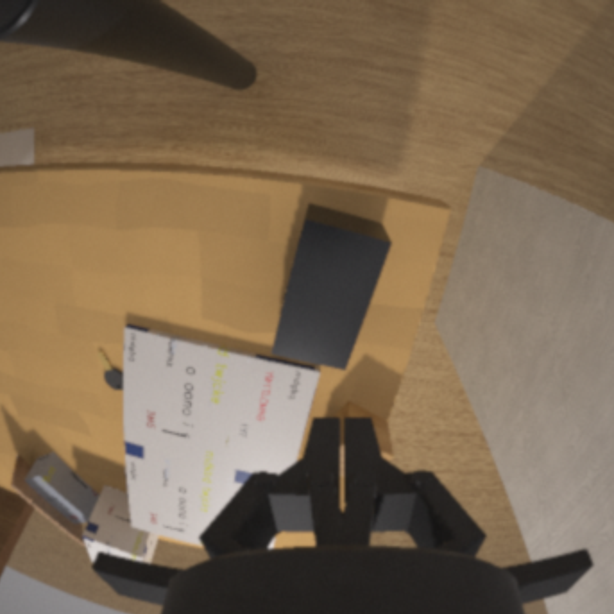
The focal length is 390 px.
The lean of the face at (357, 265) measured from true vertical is 90 degrees.
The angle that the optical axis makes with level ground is 63 degrees.
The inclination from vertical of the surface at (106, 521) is 0 degrees.
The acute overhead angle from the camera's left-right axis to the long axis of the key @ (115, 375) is 86 degrees.
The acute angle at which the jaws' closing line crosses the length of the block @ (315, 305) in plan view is 73 degrees.
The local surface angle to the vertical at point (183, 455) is 79 degrees.
